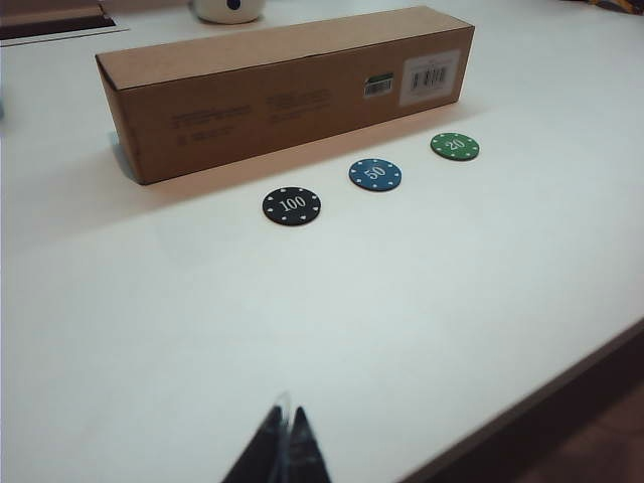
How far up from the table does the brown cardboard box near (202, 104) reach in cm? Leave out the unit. 6.7
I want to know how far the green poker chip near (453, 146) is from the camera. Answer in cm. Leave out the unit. 36.5
